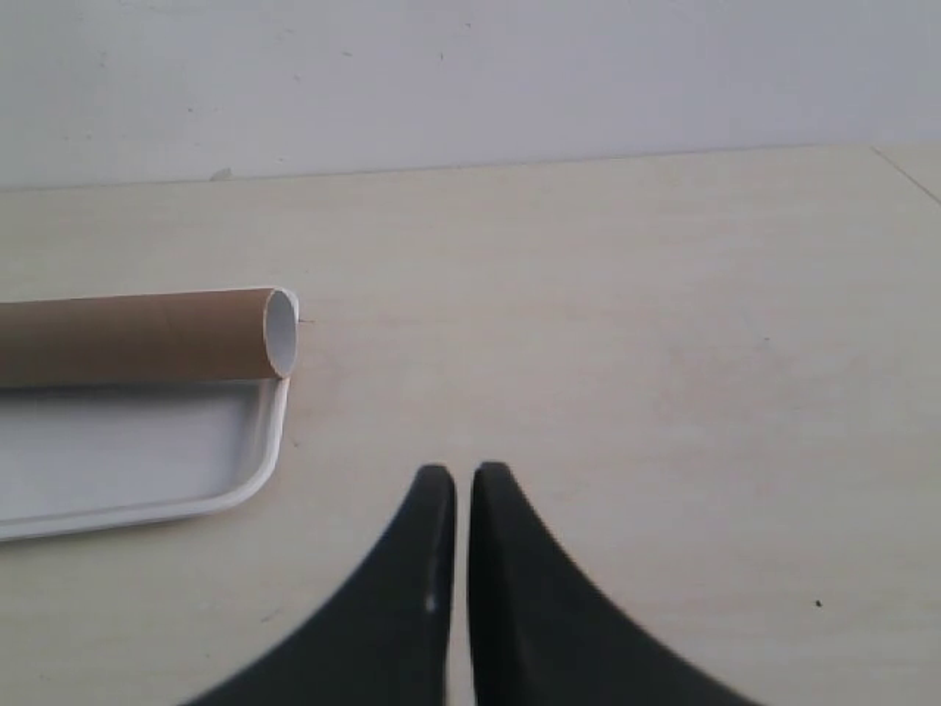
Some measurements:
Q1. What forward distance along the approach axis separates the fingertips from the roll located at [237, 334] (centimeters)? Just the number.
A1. 23.7

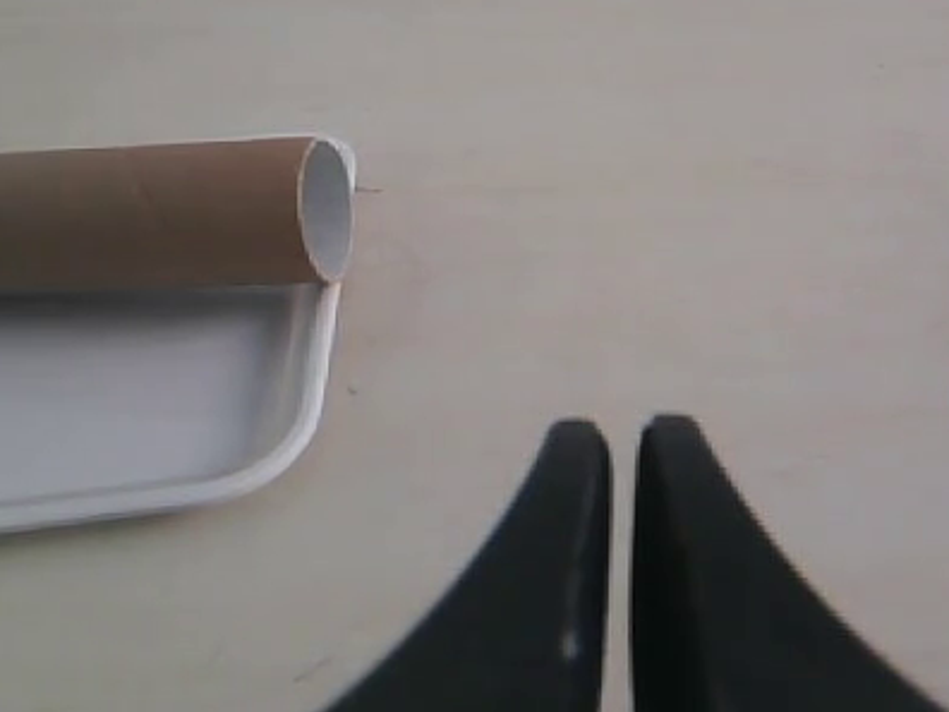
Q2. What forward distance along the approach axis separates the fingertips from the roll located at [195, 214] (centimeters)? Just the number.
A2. 24.0

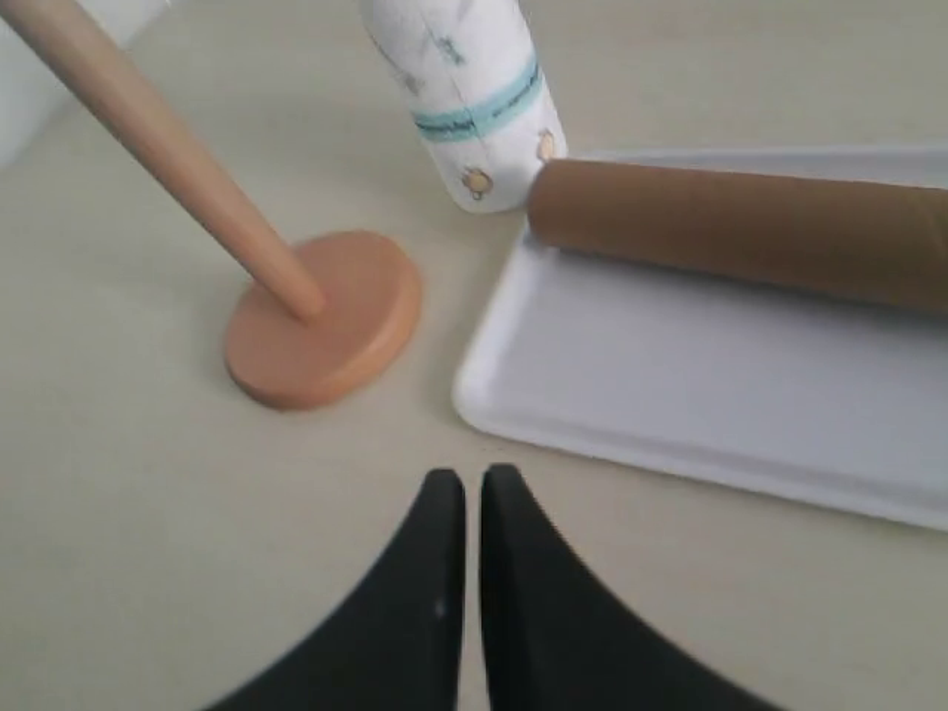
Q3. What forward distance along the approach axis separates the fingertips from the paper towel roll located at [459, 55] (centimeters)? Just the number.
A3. 28.8

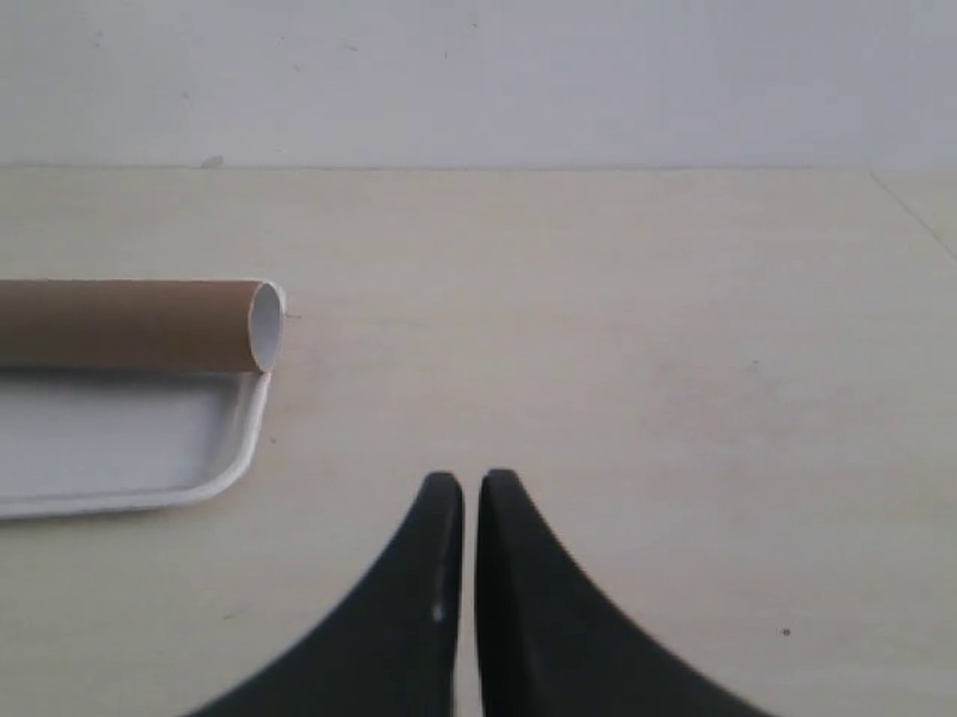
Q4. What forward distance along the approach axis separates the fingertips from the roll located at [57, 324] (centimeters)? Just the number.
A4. 24.6

